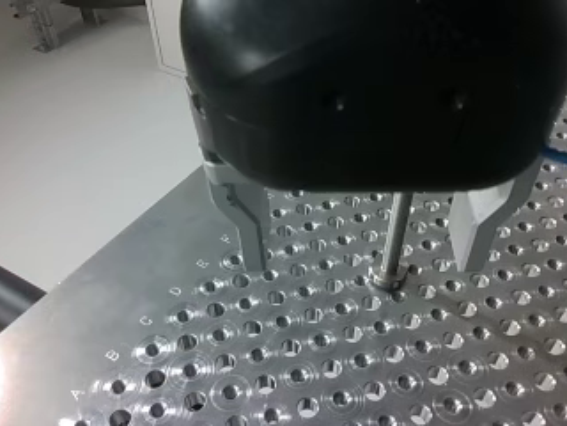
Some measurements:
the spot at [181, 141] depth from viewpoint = 1540 mm
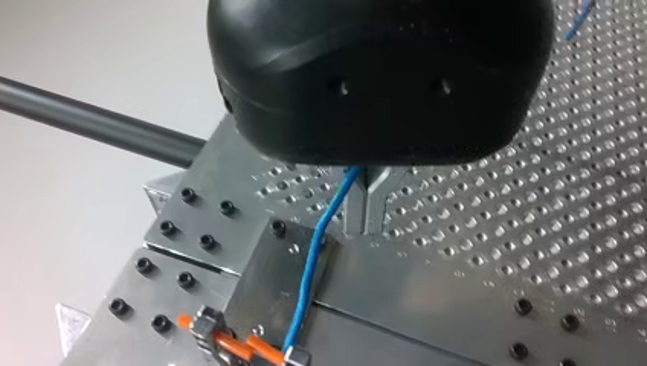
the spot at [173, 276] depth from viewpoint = 308 mm
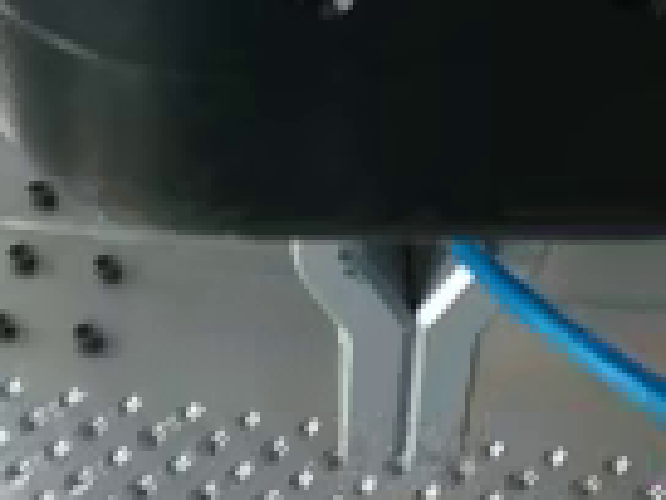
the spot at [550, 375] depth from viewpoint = 499 mm
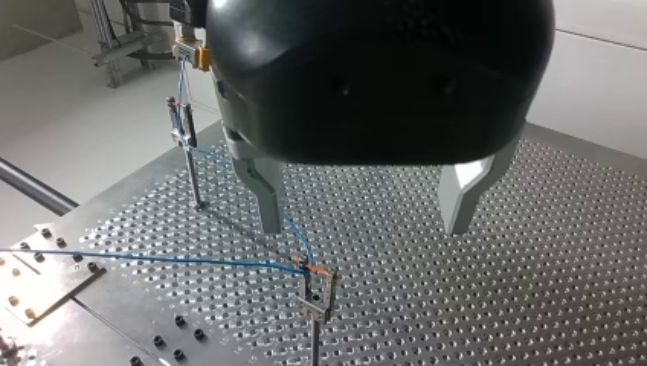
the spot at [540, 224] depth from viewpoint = 671 mm
